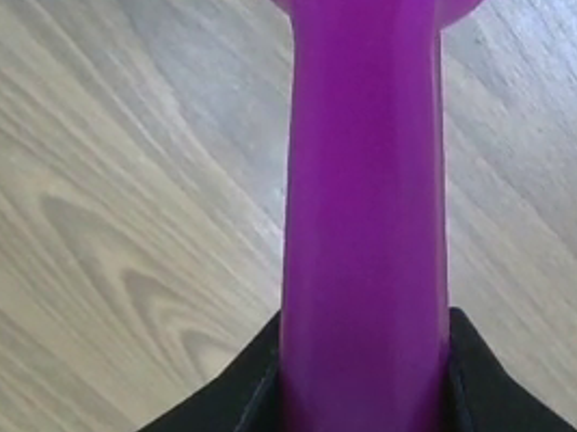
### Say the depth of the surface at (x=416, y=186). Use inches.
Maybe 4.5 inches.

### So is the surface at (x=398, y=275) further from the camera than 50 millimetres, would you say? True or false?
true

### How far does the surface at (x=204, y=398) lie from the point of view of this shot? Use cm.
Looks like 10.4 centimetres.

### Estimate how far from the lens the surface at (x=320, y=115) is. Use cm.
About 11.9 centimetres from the camera.

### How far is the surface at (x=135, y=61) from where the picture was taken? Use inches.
Looks like 10.1 inches.

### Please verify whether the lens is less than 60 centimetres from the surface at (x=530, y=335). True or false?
true

